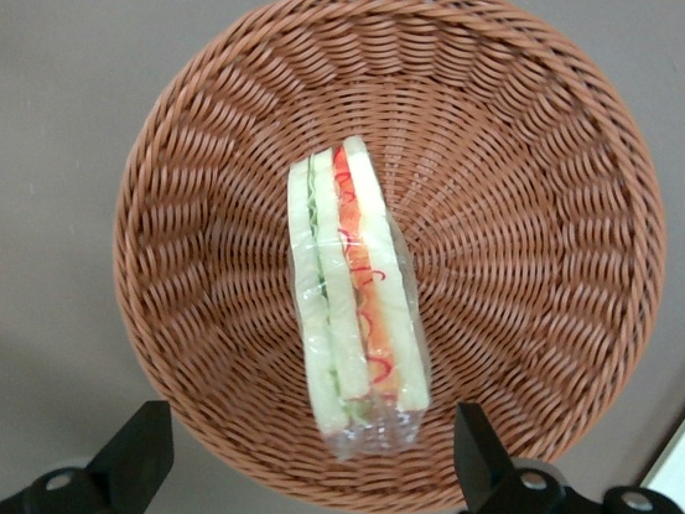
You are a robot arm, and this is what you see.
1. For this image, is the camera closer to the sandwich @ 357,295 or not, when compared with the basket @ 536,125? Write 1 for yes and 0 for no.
1
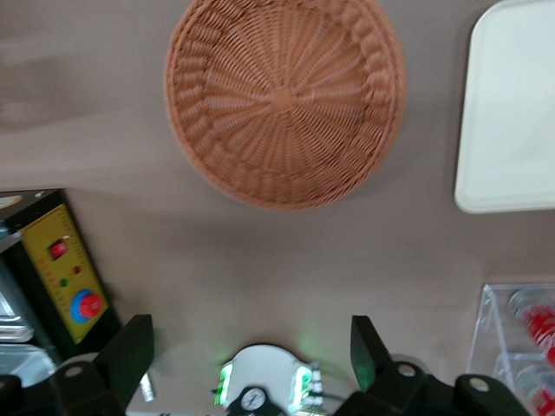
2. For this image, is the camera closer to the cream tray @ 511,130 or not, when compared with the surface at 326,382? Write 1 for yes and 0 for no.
1
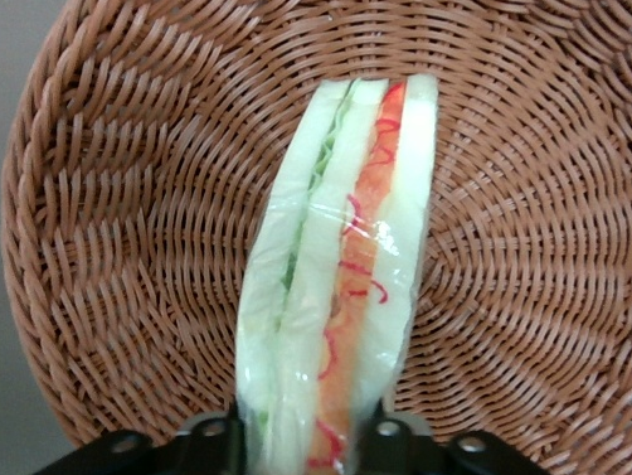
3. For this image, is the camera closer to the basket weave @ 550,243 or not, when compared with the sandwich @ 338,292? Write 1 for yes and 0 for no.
0
